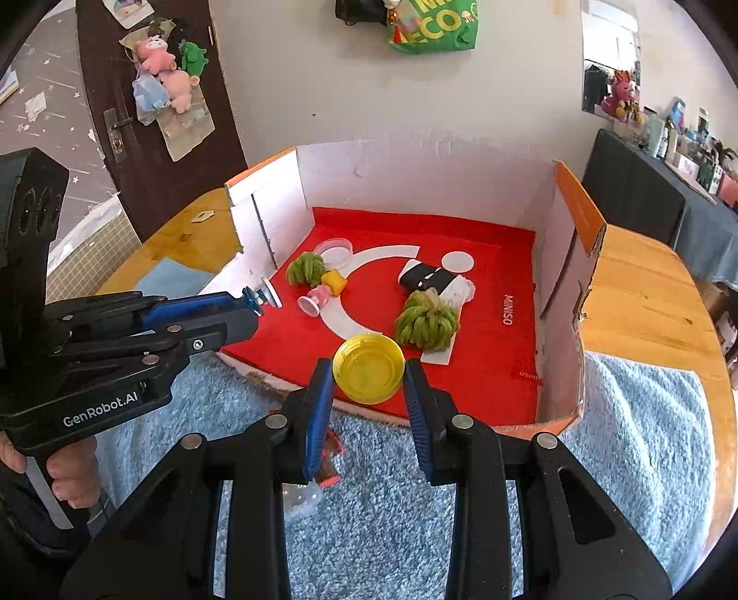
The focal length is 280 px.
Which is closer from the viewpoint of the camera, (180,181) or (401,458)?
(401,458)

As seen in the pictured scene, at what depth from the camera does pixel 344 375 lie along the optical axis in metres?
0.120

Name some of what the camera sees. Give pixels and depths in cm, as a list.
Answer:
- yellow cap (369, 368): 12.1 cm
- red liner (485, 351): 19.1 cm
- blue shaggy rug (383, 522): 12.4 cm

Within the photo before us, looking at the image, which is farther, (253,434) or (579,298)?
(579,298)

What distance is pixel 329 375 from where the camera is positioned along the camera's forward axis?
0.350 feet

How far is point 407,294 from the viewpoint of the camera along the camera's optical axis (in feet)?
0.814

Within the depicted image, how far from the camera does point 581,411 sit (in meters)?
0.100

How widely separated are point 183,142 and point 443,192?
139.4 centimetres

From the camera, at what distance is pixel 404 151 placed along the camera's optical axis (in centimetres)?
25.5

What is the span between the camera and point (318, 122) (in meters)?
1.211

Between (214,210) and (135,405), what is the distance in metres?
0.513

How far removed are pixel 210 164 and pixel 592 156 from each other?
1868mm

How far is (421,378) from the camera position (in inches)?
4.05

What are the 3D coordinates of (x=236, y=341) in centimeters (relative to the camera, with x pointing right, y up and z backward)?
(-6.8, -2.4, -13.5)

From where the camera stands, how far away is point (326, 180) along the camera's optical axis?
0.996ft

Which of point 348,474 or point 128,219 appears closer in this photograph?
point 348,474

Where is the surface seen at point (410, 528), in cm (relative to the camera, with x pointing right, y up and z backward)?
(2.4, -13.2, -11.9)

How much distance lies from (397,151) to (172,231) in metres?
0.460
